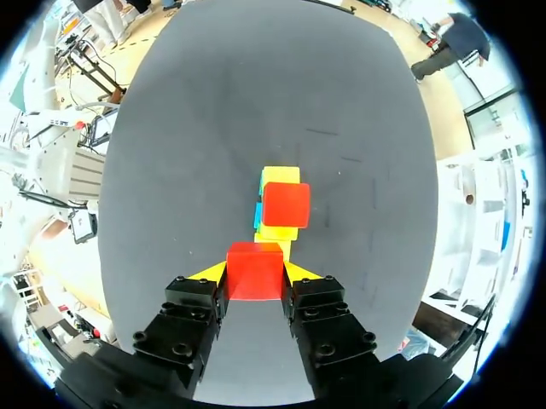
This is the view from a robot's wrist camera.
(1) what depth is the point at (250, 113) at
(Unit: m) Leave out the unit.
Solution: 0.241
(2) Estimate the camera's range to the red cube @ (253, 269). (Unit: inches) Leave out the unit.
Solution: 3.9
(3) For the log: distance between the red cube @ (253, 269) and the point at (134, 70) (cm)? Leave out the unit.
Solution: 44.9
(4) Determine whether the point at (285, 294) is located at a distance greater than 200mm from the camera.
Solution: No
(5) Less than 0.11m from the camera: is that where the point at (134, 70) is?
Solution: No
